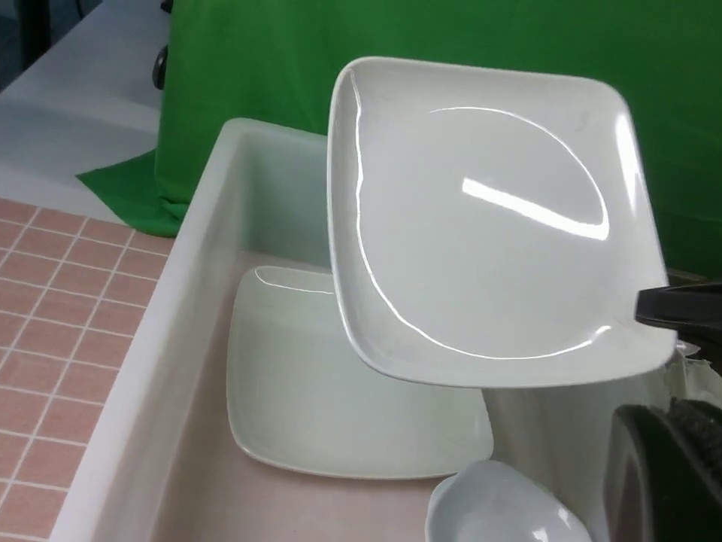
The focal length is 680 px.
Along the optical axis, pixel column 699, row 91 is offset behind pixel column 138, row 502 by 160 mm.
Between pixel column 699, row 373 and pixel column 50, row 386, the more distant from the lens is pixel column 699, row 373.
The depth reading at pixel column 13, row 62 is 1021 mm.
